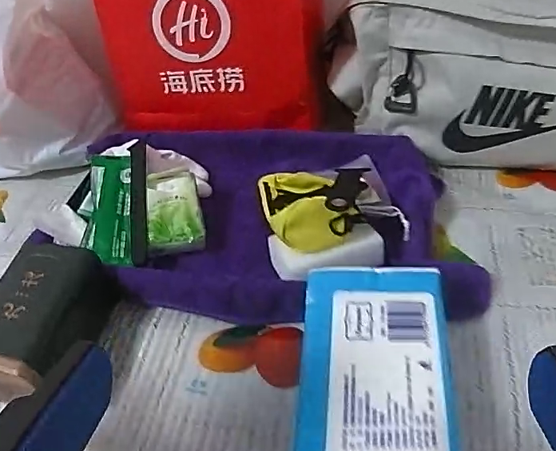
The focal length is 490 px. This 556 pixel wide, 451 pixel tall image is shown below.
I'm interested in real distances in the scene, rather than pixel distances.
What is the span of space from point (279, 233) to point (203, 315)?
9.0 centimetres

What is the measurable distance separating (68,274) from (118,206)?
0.338 ft

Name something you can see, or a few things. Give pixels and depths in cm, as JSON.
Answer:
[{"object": "white sponge", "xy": [335, 254], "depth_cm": 37.0}, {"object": "dark green box", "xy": [36, 318], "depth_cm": 31.3}, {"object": "yellow pouch", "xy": [311, 210], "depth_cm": 36.4}, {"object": "purple towel", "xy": [248, 254], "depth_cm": 42.4}, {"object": "blue tissue pack", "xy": [379, 381], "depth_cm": 25.9}, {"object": "red paper bag", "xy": [208, 14], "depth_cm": 45.2}]

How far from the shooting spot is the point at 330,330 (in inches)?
11.43

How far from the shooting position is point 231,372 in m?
0.342

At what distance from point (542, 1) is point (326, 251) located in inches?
14.72

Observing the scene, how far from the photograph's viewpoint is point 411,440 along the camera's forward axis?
0.759ft

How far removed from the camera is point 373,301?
0.302 meters

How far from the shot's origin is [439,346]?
10.75 inches

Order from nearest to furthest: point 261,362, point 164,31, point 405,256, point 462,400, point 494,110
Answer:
point 462,400 → point 261,362 → point 405,256 → point 494,110 → point 164,31

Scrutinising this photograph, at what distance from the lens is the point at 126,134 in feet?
1.780

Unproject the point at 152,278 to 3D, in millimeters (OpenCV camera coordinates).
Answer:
(-97, 42, 374)

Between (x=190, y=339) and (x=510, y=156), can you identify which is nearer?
(x=190, y=339)

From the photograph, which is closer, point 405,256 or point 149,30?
point 405,256

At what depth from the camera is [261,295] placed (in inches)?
14.05

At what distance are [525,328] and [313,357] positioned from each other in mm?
177

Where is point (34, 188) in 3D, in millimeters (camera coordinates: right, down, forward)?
(-296, -41, 545)

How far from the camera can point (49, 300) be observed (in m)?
0.324
